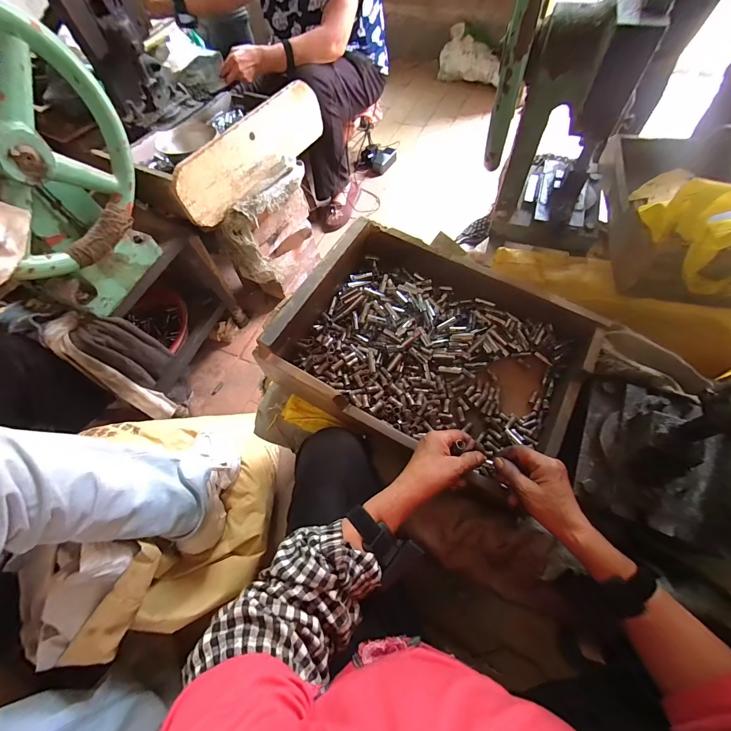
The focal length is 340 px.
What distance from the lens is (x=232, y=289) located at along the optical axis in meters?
1.210

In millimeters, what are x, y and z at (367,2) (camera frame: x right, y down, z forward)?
(6, -1117, 1057)

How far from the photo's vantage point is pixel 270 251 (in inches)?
40.36

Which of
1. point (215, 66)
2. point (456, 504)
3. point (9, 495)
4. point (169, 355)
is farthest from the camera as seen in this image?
point (215, 66)

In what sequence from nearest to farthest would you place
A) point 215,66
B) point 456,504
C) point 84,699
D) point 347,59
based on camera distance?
point 456,504 < point 84,699 < point 347,59 < point 215,66

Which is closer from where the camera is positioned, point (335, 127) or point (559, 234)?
point (559, 234)

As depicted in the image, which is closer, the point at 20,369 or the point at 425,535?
the point at 425,535

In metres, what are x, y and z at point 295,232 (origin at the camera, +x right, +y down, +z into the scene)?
(-0.222, -0.420, 1.083)

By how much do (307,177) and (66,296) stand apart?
0.870 m

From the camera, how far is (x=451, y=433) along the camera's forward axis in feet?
1.508

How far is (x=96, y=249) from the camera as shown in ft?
2.038

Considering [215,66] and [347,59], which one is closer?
[347,59]

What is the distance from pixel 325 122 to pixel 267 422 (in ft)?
3.648

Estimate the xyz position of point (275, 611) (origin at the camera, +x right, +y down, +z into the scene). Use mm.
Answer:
(-87, 238, 333)

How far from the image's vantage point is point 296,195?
100.1cm

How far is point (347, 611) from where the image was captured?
35.8 centimetres

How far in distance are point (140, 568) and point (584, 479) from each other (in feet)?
2.208

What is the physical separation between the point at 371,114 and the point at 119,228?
1.134 metres

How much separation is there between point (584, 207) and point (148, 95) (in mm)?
1205

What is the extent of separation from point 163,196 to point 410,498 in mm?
1126

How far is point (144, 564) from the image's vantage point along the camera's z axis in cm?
52.9

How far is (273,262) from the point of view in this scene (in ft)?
3.356

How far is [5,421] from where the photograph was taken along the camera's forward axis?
66.0 cm
